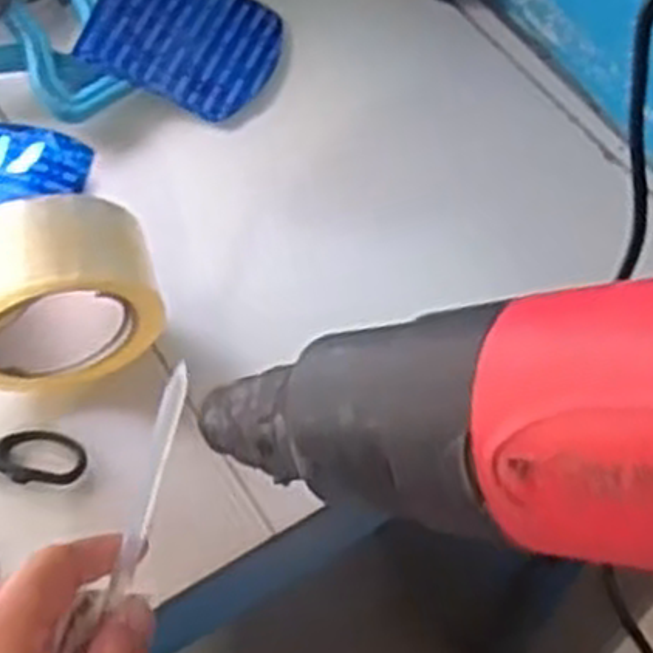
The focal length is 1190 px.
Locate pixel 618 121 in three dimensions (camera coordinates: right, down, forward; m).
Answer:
(0.175, -0.123, 0.719)

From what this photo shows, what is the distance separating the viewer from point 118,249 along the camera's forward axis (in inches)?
22.28

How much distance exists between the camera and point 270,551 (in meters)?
0.592

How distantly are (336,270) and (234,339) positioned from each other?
77 mm

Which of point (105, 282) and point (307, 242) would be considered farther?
point (307, 242)

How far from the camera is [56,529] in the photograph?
1.929 ft

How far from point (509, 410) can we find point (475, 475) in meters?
0.020

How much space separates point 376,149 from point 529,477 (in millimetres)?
451

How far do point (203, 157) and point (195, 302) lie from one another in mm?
99

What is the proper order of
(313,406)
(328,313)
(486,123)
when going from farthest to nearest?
(486,123), (328,313), (313,406)

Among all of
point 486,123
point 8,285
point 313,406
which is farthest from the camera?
point 486,123

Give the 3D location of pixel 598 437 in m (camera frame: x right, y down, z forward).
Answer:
(0.060, 0.024, 0.272)

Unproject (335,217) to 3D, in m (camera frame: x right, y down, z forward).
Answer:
(0.005, -0.063, 0.691)

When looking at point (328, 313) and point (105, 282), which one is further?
point (328, 313)

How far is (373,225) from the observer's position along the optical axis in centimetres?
69.3

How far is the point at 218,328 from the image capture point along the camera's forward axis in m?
0.638

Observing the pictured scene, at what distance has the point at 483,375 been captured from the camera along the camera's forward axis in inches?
11.76

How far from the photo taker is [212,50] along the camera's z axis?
718mm

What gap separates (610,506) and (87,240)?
0.338m

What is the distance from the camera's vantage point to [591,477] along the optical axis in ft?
0.904

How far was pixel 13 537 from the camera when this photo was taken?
0.583m

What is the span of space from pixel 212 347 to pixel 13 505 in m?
0.130
